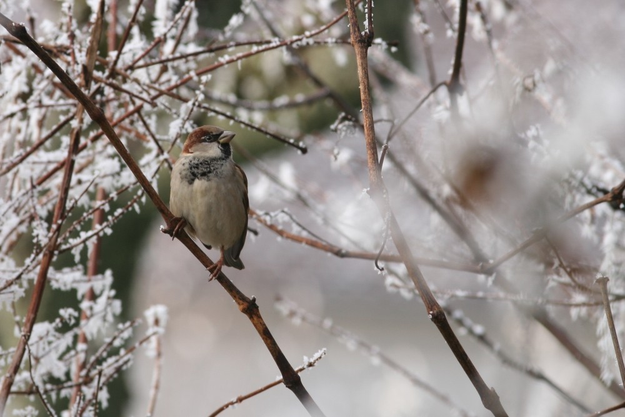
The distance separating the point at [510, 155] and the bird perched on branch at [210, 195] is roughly 23.4cm.
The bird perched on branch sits 80.1cm from the camera.
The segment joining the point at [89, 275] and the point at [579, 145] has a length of 37.9cm.
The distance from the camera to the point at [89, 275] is 77.0cm.
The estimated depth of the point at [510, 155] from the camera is 72.7cm.
